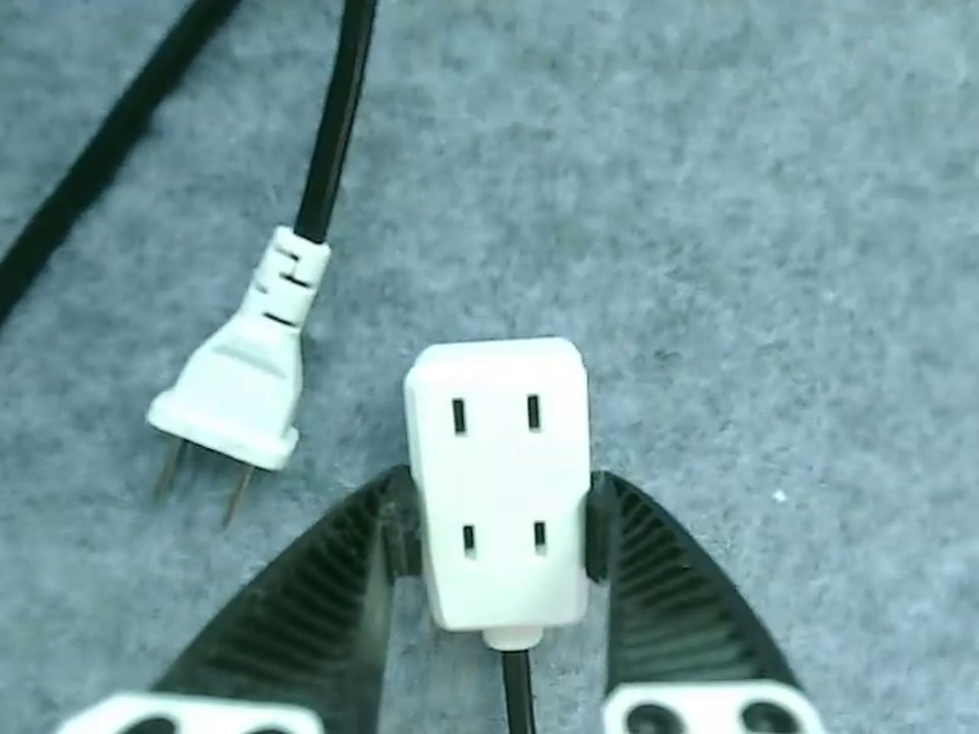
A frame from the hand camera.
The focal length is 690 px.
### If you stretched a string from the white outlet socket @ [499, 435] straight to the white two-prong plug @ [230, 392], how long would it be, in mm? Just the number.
45

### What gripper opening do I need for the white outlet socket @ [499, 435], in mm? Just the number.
28

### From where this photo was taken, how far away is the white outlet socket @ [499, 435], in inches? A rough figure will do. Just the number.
4

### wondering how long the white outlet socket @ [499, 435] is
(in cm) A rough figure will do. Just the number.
5

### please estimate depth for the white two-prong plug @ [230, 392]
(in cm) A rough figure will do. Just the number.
11

